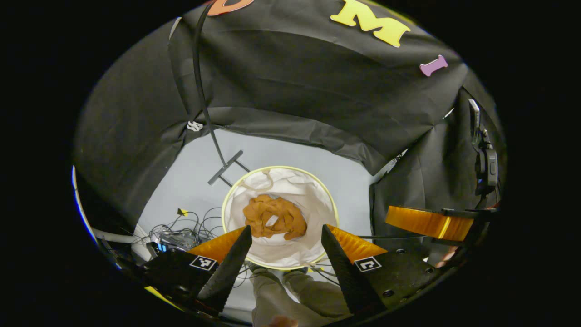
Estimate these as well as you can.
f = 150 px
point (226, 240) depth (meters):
0.109
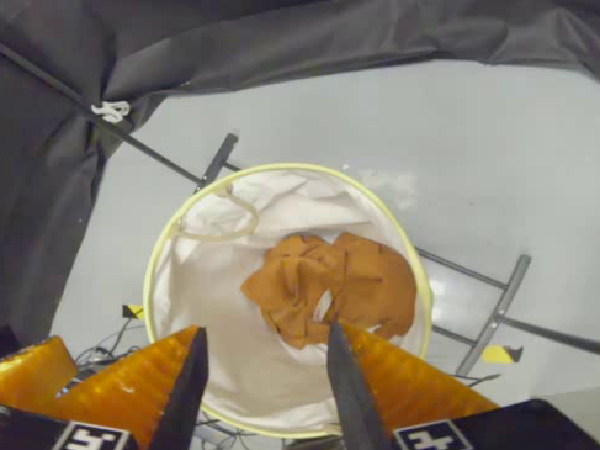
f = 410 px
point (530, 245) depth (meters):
0.875
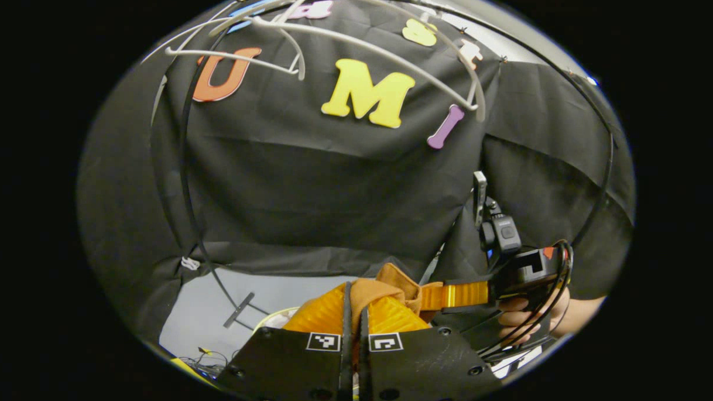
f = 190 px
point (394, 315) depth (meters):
0.084
